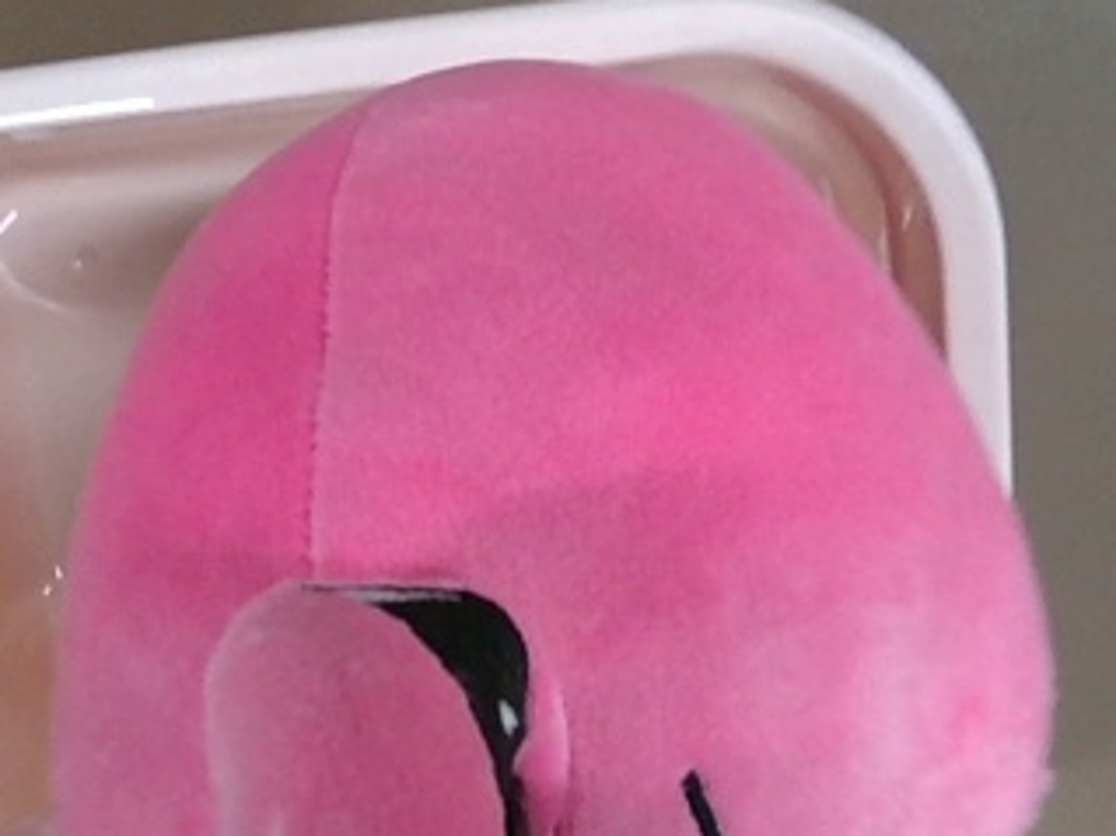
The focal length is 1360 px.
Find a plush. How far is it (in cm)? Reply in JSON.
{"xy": [526, 341], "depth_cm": 18.6}
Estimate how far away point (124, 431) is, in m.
0.202
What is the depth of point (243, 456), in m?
0.185
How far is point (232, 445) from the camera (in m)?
0.187
